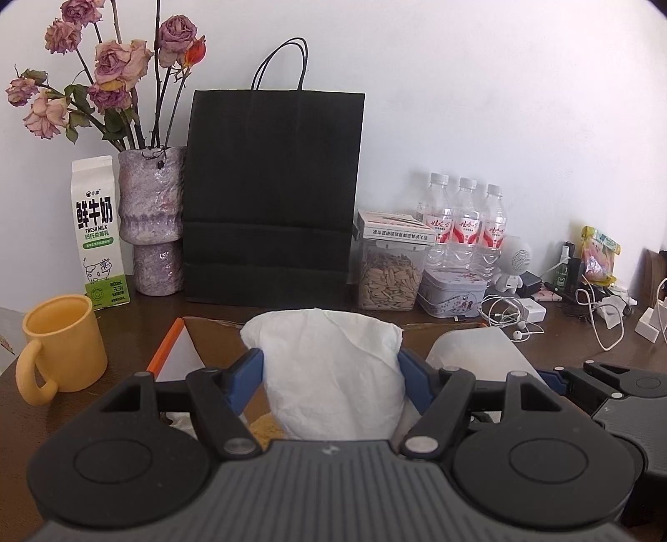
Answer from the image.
- what depth is pixel (273, 235) at
In cm, please. No need to be exact. Digits only.
= 44
- Let me know the depth of pixel (208, 422). In cm, please. No need to be exact. Digits only.
= 7
- Of the two, pixel (139, 287) and pixel (219, 424), which is closest to the camera?
= pixel (219, 424)
- What depth does the camera see pixel (210, 212) at? In cm, please. No need to be exact. Digits only.
= 42
- Depth of pixel (296, 121) from the viewer? In cm, please. No need to be exact. Digits only.
= 39
- From this vantage point, how far off is pixel (285, 73)? In cm, please. No need to be exact. Digits only.
= 44
- Judging from the image, how far is pixel (210, 212) from pixel (273, 235)? In cm, please. No need to be exact. Digits only.
= 10
